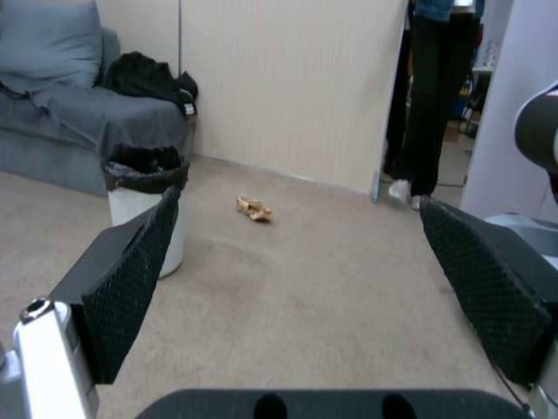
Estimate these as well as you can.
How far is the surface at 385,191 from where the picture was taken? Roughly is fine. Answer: 184 centimeters
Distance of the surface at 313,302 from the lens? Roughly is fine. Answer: 87 centimeters
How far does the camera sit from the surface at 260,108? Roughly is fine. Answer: 179 centimeters
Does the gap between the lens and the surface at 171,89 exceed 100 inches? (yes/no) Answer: no
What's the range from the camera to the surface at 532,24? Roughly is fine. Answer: 132 centimeters
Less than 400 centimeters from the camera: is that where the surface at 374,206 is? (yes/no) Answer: yes
